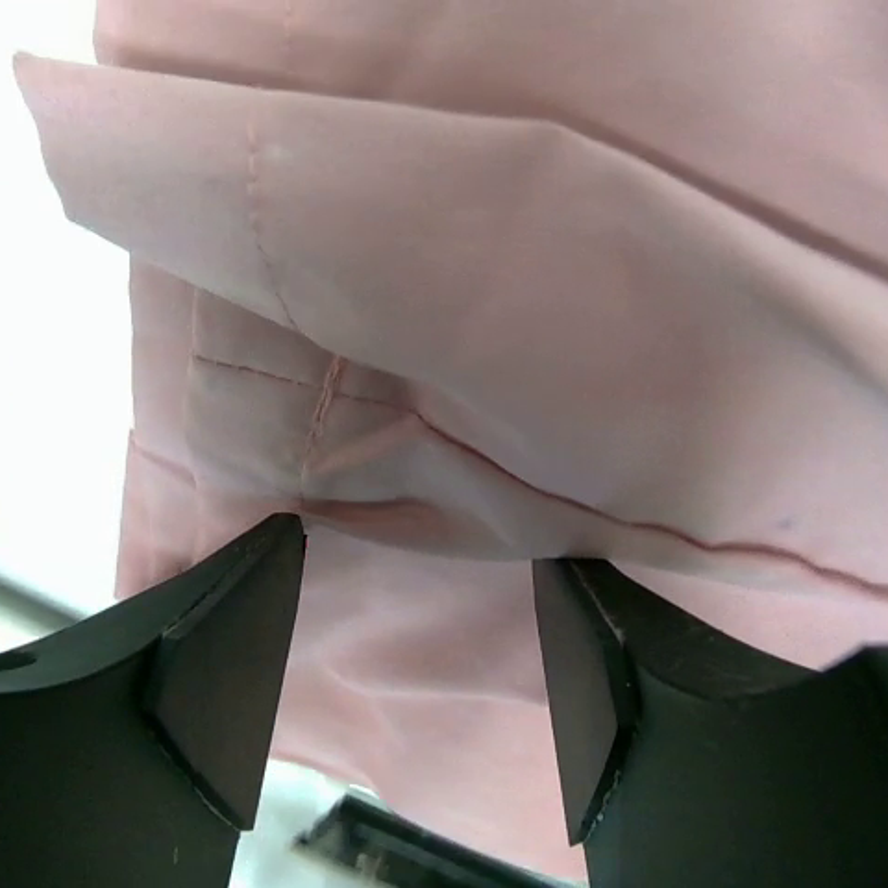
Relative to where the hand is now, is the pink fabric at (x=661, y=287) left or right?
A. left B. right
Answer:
B
